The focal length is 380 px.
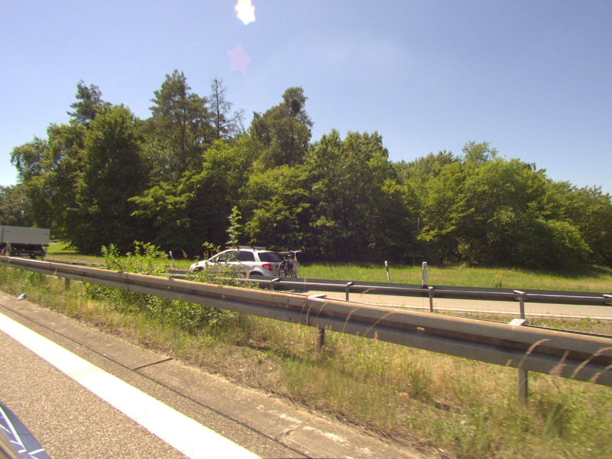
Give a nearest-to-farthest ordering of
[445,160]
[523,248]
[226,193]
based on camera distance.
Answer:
1. [523,248]
2. [226,193]
3. [445,160]

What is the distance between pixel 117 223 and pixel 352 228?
72.9 feet

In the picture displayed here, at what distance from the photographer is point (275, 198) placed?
3344 cm

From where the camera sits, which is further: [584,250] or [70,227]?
[70,227]

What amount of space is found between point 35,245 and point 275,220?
17.0 metres

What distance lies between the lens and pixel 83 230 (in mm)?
40882

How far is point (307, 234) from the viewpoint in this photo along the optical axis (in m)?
33.4

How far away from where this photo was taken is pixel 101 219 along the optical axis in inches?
1455

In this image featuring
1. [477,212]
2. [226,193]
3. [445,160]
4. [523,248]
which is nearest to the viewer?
[523,248]

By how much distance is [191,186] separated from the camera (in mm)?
36387

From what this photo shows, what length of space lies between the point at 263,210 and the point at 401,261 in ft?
41.9

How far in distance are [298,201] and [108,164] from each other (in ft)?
58.9

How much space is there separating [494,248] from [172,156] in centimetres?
3635

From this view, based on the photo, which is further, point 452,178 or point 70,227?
point 70,227

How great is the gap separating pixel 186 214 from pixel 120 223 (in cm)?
631

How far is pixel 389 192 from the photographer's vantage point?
1343 inches

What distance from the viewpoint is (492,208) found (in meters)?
35.7

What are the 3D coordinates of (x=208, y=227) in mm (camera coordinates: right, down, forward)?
(-9333, -206, 36596)

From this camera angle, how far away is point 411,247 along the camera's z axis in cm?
3421

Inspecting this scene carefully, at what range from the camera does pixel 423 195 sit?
4547cm

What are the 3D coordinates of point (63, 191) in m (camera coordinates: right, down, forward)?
(-24.13, -3.65, 38.17)

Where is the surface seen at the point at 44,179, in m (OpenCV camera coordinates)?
(-26.73, -4.93, 39.26)

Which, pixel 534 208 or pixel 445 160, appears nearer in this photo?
pixel 534 208
